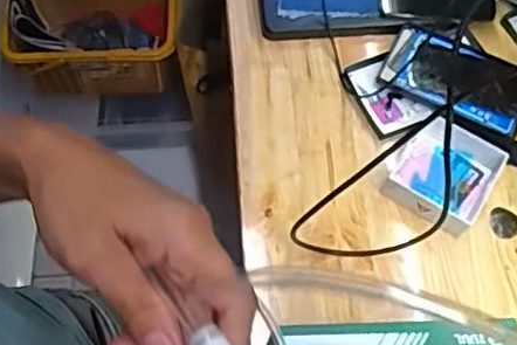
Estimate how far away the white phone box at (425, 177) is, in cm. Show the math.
Edges: (393, 155), (483, 207)
True size ~ 12.2 cm
Apparent size = sqrt((483 - 393)**2 + (207 - 155)**2) = 104 px
Focal length ~ 660 px
Depth = focal length * true size / apparent size = 660 * 12.2 / 104 = 77.4 cm
